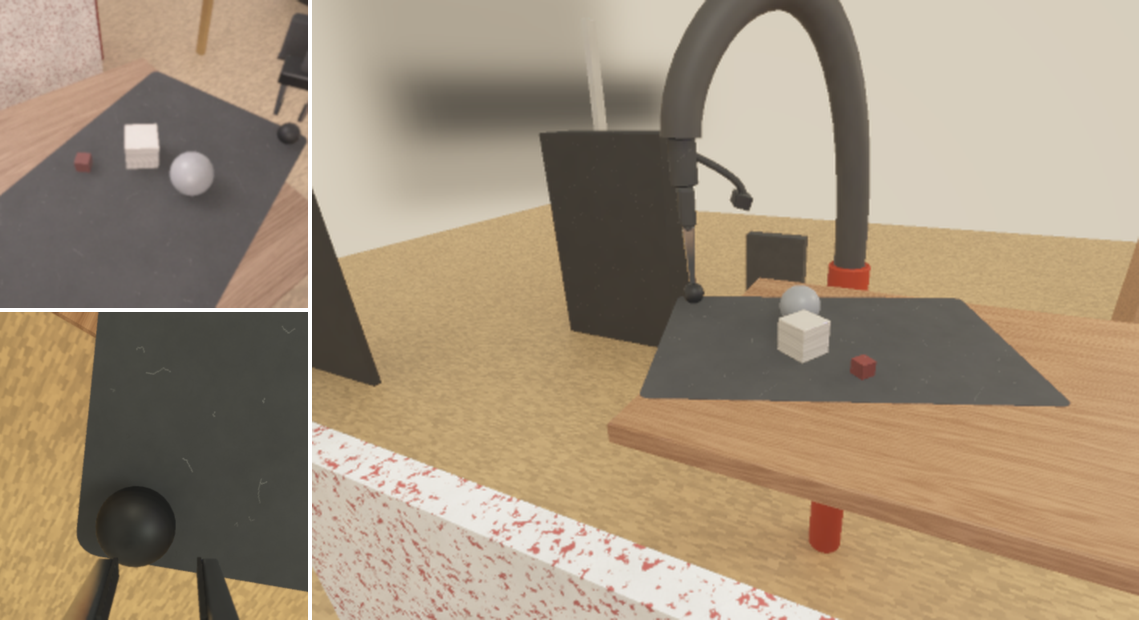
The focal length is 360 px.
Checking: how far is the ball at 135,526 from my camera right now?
15.9 centimeters
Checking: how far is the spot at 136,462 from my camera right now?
19.0 centimeters
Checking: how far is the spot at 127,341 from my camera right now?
17.2 centimeters
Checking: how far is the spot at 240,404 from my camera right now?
17.6 centimeters
